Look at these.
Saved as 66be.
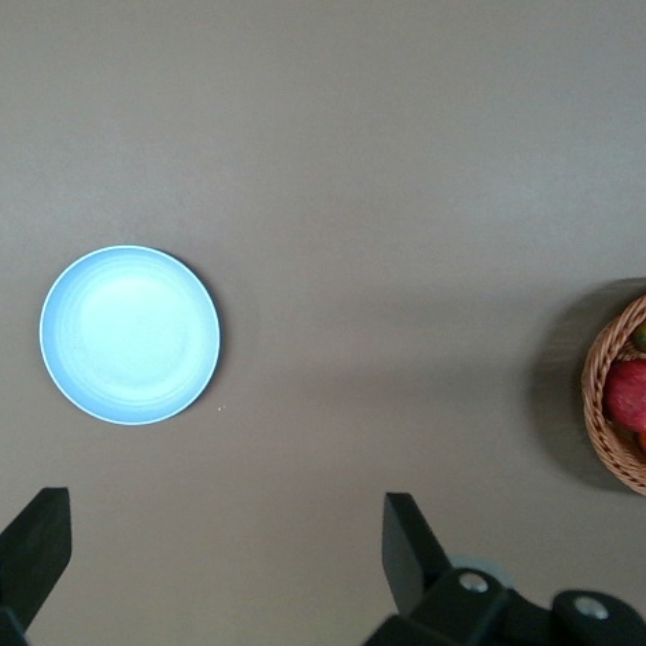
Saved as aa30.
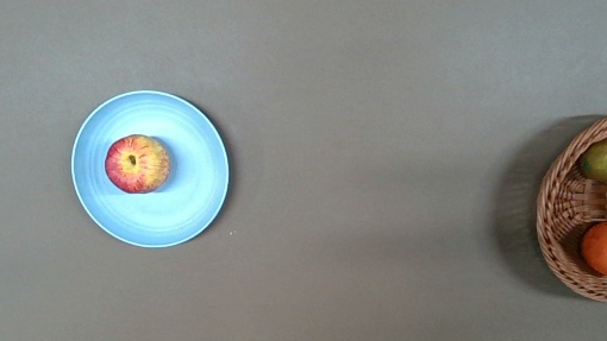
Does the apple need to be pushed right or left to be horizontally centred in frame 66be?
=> left
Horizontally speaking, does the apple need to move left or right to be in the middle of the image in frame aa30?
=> right
